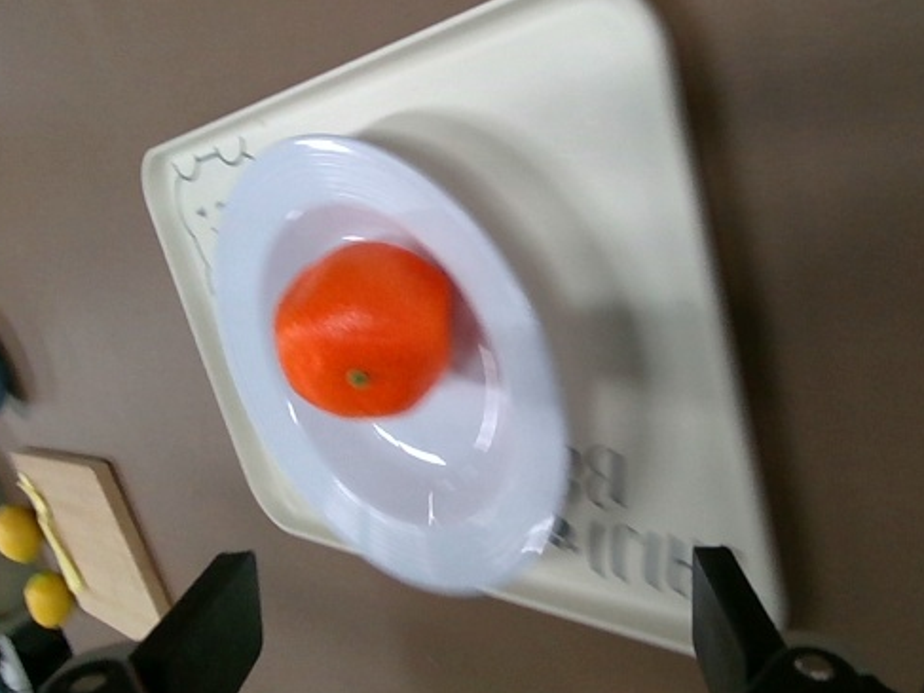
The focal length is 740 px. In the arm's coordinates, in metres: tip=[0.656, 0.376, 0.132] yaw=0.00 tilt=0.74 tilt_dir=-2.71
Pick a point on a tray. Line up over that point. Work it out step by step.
Tray: pixel (532, 103)
Going straight down, the gripper lands at: (725, 352)
Gap right in the picture ≈ -0.084 m
Gap up in the picture ≈ 0.077 m
Picture right, in the arm's axes = (cos(yaw), sin(yaw)) = (cos(0.00), sin(0.00)) = (1.000, 0.000)
Picture up, in the arm's axes = (-sin(yaw), cos(yaw)) = (0.000, 1.000)
Move = gap right * picture right + gap up * picture up = -0.084 * (1.000, 0.000) + 0.077 * (0.000, 1.000) = (-0.084, 0.077) m
Goal = tip + move = (0.656, 0.376) + (-0.084, 0.077) = (0.572, 0.453) m
Length of the move = sqrt((-0.084)^2 + 0.077^2) = 0.114 m
Lined up already (within 0.02 m)? 0.114 >= 0.02, so no
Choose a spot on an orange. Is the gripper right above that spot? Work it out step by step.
Orange: pixel (363, 316)
Going straight down, the gripper lands at: (725, 352)
Gap right in the picture ≈ -0.120 m
Gap up in the picture ≈ 0.001 m
Picture right, in the arm's axes = (cos(yaw), sin(yaw)) = (cos(0.00), sin(0.00)) = (1.000, 0.000)
Picture up, in the arm's axes = (-sin(yaw), cos(yaw)) = (0.000, 1.000)
Move = gap right * picture right + gap up * picture up = -0.120 * (1.000, 0.000) + 0.001 * (0.000, 1.000) = (-0.120, 0.001) m
Goal = tip + move = (0.656, 0.376) + (-0.120, 0.001) = (0.536, 0.377) m
Length of the move = sqrt((-0.120)^2 + 0.001^2) = 0.120 m
Lined up (within 0.02 m)? 0.120 >= 0.02, so no
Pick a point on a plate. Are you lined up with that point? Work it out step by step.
Plate: pixel (443, 488)
Going straight down, the gripper lands at: (725, 352)
Gap right in the picture ≈ -0.133 m
Gap up in the picture ≈ -0.115 m
Picture right, in the arm's axes = (cos(yaw), sin(yaw)) = (cos(0.00), sin(0.00)) = (1.000, 0.000)
Picture up, in the arm's axes = (-sin(yaw), cos(yaw)) = (0.000, 1.000)
Move = gap right * picture right + gap up * picture up = -0.133 * (1.000, 0.000) + (-0.115) * (0.000, 1.000) = (-0.133, -0.115) m
Goal = tip + move = (0.656, 0.376) + (-0.133, -0.115) = (0.523, 0.261) m
Length of the move = sqrt((-0.133)^2 + (-0.115)^2) = 0.176 m
Lined up (within 0.02 m)? 0.176 >= 0.02, so no
